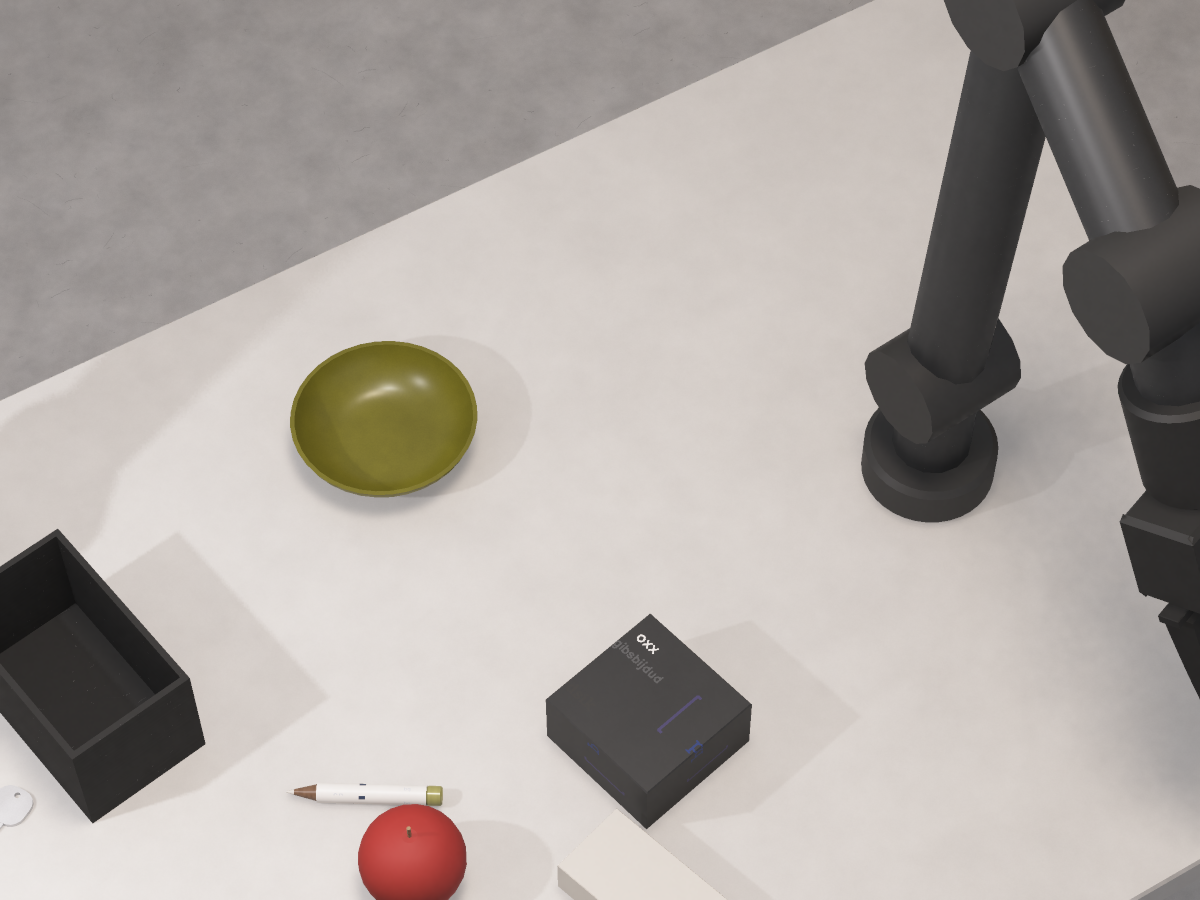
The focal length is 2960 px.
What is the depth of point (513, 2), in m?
3.34
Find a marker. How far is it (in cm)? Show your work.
Position in the image: (371, 794)
Opposite edges: (287, 791), (442, 796)
Size in pixels = sqrt((442 - 287)^2 + (796 - 791)^2) = 155 px
True size: about 9.7 cm
Distance = focal length * true size / size in pixels = 2960 * 9.7 / 155 = 185.2 cm
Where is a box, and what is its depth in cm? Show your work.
Position in the image: (648, 720)
Opposite edges: (591, 662), (706, 777)
Size in pixels = sqrt((706 - 591)^2 + (777 - 662)^2) = 163 px
True size: about 10.1 cm
Distance = focal length * true size / size in pixels = 2960 * 10.1 / 163 = 183.4 cm
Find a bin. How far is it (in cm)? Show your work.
Position in the image: (88, 680)
Opposite edges: (14, 728), (140, 623)
Size in pixels = sqrt((140 - 14)^2 + (728 - 623)^2) = 164 px
True size: about 10.7 cm
Distance = focal length * true size / size in pixels = 2960 * 10.7 / 164 = 193.1 cm
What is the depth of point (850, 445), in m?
2.00
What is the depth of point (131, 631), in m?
1.84
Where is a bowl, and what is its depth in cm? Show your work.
Position in the image: (383, 418)
Opposite edges: (290, 419), (476, 419)
Size in pixels = 476 - 290 = 186 px
True size: about 12.4 cm
Distance = focal length * true size / size in pixels = 2960 * 12.4 / 186 = 197.3 cm
